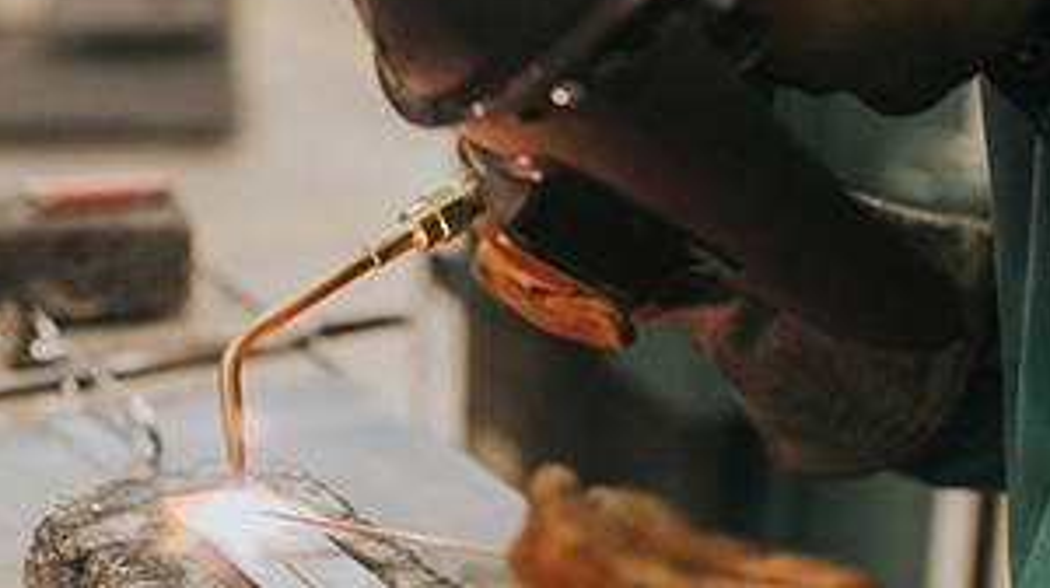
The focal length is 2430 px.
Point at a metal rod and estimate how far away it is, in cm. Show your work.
Position in the image: (390, 533)
Opposite edges: (260, 512), (505, 554)
Size in pixels = √((505 − 260)² + (554 − 512)²) = 249 px
Real size ≈ 11.0 cm
Depth = focal length × real size ÷ size in pixels = 2430 × 11.0 ÷ 249 = 107.3 cm
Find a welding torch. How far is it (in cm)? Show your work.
Position in the image: (376, 253)
Opposite edges: (218, 407), (474, 173)
Size in pixels = √((474 − 218)² + (407 − 173)²) = 347 px
Real size ≈ 13.7 cm
Depth = focal length × real size ÷ size in pixels = 2430 × 13.7 ÷ 347 = 95.9 cm
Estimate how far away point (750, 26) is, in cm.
80.8
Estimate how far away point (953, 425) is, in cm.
108.3
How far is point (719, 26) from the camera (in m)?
0.804
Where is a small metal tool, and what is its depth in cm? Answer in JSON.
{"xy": [12, 379], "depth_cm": 131.0}
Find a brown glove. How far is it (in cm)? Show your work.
Position in the image: (565, 295)
Opposite edges: (477, 267), (705, 292)
Size in pixels = √((705 − 477)² + (292 − 267)²) = 229 px
Real size ≈ 10.3 cm
Depth = focal length × real size ÷ size in pixels = 2430 × 10.3 ÷ 229 = 109.3 cm
